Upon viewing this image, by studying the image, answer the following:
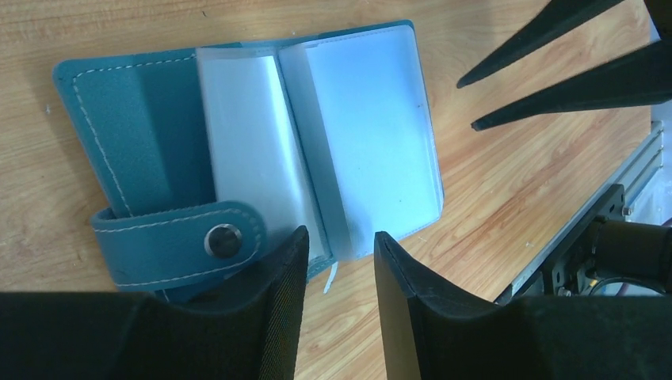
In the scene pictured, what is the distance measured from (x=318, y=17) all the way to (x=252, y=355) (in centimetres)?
14.3

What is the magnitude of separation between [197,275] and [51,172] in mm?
57

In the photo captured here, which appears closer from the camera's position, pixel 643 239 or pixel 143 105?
pixel 143 105

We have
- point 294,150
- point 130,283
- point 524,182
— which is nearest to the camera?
point 130,283

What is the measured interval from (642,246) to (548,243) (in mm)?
88

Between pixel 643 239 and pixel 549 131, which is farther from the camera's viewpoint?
pixel 643 239

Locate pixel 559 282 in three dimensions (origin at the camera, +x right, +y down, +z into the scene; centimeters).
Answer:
(20.5, 8.4, 32.0)

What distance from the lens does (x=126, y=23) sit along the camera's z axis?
0.368 feet

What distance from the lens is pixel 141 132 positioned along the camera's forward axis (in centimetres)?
10.8

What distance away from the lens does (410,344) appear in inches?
2.87

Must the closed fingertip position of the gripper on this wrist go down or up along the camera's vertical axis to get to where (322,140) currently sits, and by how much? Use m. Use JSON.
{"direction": "up", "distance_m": 0.041}

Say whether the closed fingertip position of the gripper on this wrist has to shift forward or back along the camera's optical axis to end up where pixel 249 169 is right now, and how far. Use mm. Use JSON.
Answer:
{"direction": "back", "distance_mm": 22}

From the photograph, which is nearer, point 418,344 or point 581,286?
point 418,344

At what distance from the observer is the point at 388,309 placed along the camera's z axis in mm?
106

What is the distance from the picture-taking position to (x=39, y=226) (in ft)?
0.34

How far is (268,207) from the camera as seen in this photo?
5.31 inches

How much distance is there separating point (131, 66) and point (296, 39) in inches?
2.66

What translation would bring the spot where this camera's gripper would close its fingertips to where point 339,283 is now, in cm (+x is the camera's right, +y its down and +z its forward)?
(-0.1, 2.7, 2.6)

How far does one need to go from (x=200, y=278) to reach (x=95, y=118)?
0.185 ft

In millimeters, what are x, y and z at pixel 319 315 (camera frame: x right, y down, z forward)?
(-11, 61, 170)

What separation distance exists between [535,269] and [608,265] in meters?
0.09

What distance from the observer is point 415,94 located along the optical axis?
0.533ft

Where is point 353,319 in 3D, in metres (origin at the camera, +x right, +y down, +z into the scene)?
(0.006, 0.068, 0.183)

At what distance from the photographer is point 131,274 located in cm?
9.3

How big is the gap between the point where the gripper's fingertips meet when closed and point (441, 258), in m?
0.10

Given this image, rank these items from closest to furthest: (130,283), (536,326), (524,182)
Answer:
(536,326), (130,283), (524,182)

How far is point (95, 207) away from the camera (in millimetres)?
112
